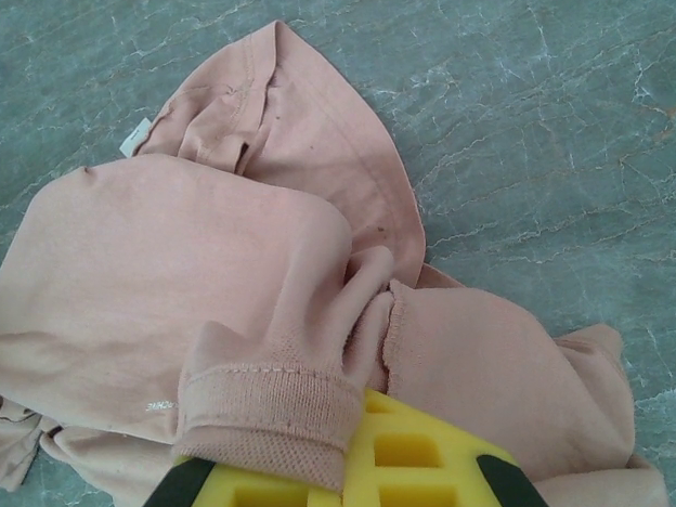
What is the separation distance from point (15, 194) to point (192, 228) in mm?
241

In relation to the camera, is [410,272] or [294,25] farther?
[294,25]

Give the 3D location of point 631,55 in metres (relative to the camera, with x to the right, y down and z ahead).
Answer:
(0.176, -0.119, 0.248)

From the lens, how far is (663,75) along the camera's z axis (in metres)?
0.24

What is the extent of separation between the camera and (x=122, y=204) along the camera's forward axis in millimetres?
260

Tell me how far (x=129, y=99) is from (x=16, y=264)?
16.7 cm

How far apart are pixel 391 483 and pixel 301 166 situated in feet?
0.84

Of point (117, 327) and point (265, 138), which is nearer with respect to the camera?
point (117, 327)

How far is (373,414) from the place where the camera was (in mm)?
77

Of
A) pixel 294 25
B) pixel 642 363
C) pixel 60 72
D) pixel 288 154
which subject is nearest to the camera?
pixel 642 363

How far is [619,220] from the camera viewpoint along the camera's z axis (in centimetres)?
23.1

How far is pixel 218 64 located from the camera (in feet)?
1.04

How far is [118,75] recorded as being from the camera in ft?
1.21

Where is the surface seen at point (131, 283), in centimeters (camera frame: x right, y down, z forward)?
(-12.1, 1.7, 24.9)

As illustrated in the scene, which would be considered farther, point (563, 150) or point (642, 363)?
point (563, 150)

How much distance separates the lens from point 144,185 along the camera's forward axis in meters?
0.26

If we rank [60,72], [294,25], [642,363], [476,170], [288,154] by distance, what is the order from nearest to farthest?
[642,363], [476,170], [288,154], [294,25], [60,72]

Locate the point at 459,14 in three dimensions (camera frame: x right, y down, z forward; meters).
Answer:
(0.084, -0.165, 0.287)

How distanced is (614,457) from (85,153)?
410 mm

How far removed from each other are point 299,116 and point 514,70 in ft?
0.48

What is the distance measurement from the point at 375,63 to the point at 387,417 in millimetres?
276

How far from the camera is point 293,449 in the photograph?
61mm

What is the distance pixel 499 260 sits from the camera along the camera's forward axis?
244mm
